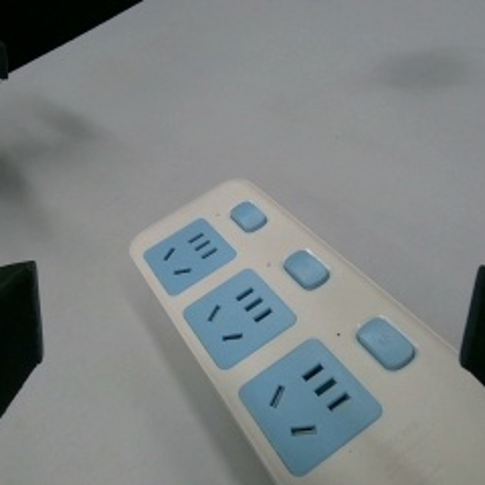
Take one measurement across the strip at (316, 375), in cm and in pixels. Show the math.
Physical span ≈ 6.9 cm
Edge pixels: (248, 441), (395, 301)
Span in pixels = sqrt((395 - 248)^2 + (441 - 301)^2) = 203 px
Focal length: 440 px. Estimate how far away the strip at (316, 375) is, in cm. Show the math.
Depth = focal length * physical span / span in pixels = 440 * 6.9 / 203 = 15.0 cm
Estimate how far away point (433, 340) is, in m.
0.139
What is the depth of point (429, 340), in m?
0.140
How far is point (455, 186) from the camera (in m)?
0.215
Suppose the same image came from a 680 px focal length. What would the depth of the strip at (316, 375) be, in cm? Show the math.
Depth = focal length * physical span / span in pixels = 680 * 6.9 / 203 = 23.1 cm
